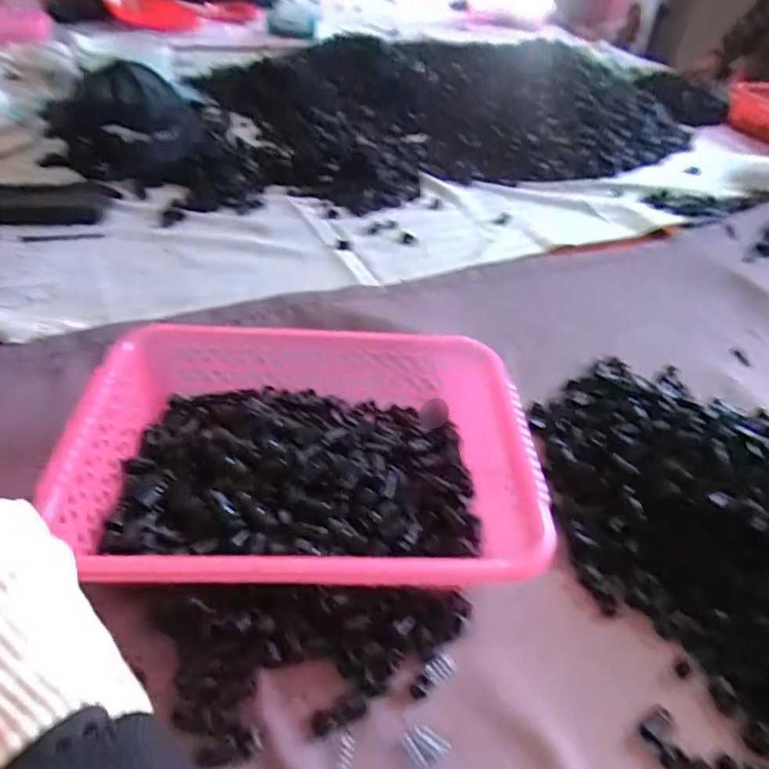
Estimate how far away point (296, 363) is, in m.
0.367
